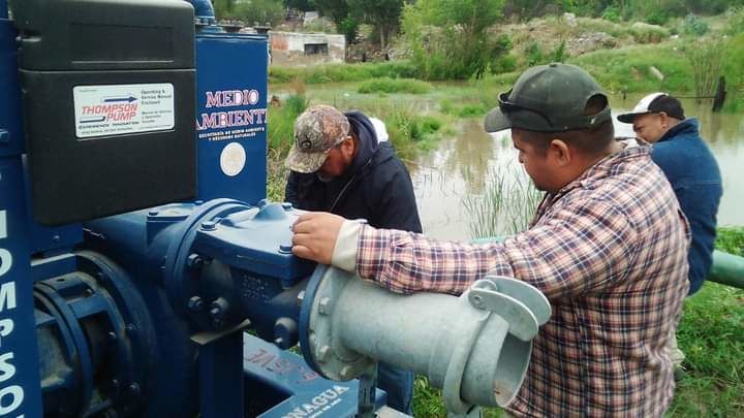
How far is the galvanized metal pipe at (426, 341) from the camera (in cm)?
108.7
